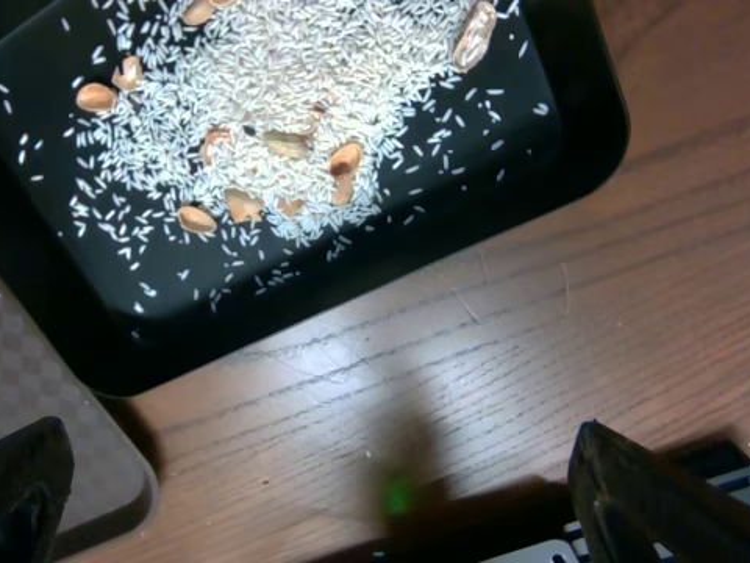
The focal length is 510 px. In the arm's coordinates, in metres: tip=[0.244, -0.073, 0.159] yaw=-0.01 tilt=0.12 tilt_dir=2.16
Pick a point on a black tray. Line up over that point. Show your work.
Black tray: at (125, 349)
Spot straight below the gripper: (339, 239)
Offset right in the image ≈ -0.118 m
Offset up in the image ≈ -0.065 m
Image right, in the arm's axes = (cos(yaw), sin(yaw)) = (cos(-0.01), sin(-0.01)) = (1.000, -0.010)
Image up, in the arm's axes = (-sin(yaw), cos(yaw)) = (0.010, 1.000)
Move = offset right × image right + offset up × image up = -0.118 × (1.000, -0.010) + (-0.065) × (0.010, 1.000) = (-0.119, -0.064) m
Goal = tip + move = (0.244, -0.073) + (-0.119, -0.064) = (0.125, -0.137) m
Distance to move = √((-0.119)² + (-0.064)²) = 0.135 m
Lined up already (within 0.02 m)? 0.135 ≥ 0.02, so no
